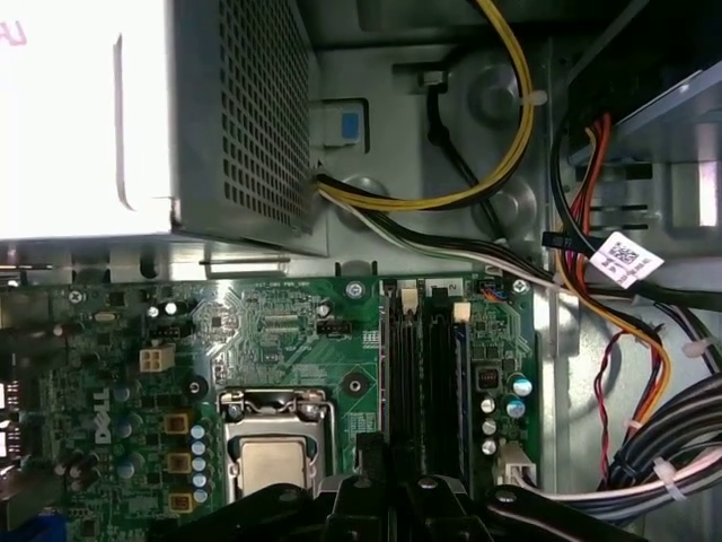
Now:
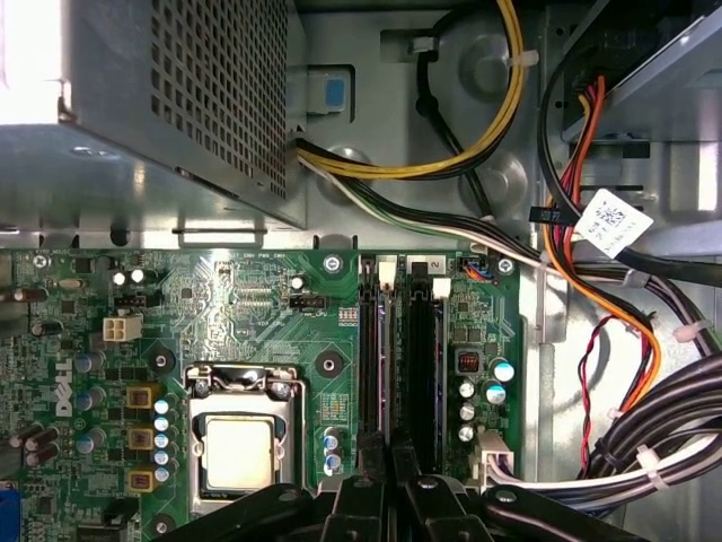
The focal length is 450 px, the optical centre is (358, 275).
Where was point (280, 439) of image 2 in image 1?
[311, 458]
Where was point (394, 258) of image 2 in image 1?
[414, 282]
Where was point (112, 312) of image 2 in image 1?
[145, 342]
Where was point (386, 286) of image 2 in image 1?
[409, 311]
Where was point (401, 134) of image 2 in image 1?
[414, 163]
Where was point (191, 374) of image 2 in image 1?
[224, 399]
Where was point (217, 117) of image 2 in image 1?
[264, 181]
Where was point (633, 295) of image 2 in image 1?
[642, 311]
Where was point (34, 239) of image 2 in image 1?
[67, 275]
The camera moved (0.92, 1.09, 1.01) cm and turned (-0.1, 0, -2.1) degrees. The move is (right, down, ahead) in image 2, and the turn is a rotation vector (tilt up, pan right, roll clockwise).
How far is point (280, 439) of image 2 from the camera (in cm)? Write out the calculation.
In image 1: (311, 458)
Lens distortion: small
Without the rotation = (311, 458) rotated by (0.1, 0, 2.1) degrees = (304, 455)
Disparity in x = 304 - 280 = 24 px
Pixels from centre = 304 - 358 = -54 px
Depth = (focal length * move right - pixels from centre * move ahead) / disparity = (450 * 0.92 - (-54) * 1.01) / 24 = (414 - (-54.54)) / 24 = 468.54 / 24 = 19.5 cm
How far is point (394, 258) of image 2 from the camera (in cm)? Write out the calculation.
In image 1: (414, 282)
Lens distortion: small
Without the rotation = (414, 282) rotated by (0.1, 0, 2.1) degrees = (414, 283)
Disparity in y = 283 - 258 = 25 px
Pixels from centre = 283 - 275 = 8 px
Depth = (focal length * move down - pixels from centre * move ahead) / disparity = (450 * 1.09 - 8 * 1.01) / 25 = (490.5 - 8.08) / 25 = 482.42 / 25 = 19.3 cm
